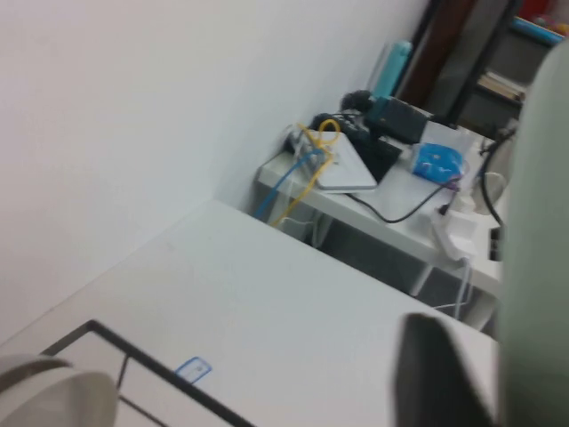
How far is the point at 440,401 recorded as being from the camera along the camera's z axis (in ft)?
0.263

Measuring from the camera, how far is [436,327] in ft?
0.337
